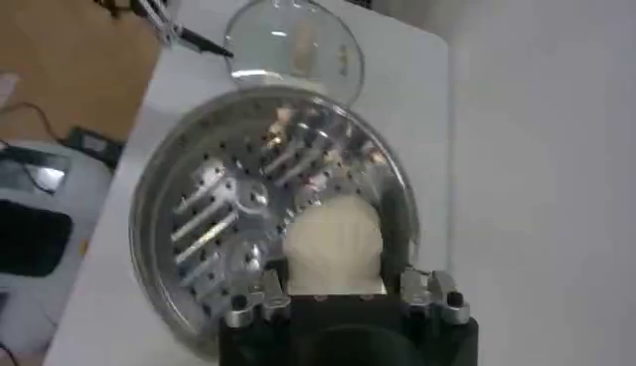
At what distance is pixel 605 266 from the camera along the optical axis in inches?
13.93

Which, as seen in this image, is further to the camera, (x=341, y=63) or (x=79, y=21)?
(x=79, y=21)

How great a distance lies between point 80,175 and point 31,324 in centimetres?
40.8

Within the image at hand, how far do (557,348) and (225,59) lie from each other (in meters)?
0.69

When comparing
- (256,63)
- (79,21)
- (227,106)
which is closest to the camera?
(227,106)

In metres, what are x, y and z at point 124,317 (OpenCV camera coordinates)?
(-0.275, 0.182, 0.450)

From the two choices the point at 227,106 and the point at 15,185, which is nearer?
the point at 227,106

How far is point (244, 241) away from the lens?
1.242 ft

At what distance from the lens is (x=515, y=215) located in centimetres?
49.1

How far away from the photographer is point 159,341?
45.2 cm

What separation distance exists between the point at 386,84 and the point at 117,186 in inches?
21.40

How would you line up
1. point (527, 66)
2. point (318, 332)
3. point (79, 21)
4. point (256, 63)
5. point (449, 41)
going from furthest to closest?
point (79, 21)
point (449, 41)
point (256, 63)
point (527, 66)
point (318, 332)

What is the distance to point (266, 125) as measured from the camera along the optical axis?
1.381 feet

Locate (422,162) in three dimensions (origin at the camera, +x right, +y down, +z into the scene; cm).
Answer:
(20.8, -5.1, 65.9)

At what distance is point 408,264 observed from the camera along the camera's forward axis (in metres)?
0.35

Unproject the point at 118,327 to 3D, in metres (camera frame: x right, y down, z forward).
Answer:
(-0.280, 0.194, 0.444)

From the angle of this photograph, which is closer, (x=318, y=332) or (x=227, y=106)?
(x=318, y=332)

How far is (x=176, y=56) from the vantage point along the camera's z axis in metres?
0.60

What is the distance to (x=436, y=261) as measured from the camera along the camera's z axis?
60.0 centimetres

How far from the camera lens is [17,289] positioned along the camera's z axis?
813mm

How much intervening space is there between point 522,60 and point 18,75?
62.95 inches

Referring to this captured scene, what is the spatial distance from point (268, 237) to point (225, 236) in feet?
0.17

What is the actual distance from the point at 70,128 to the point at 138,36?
481mm
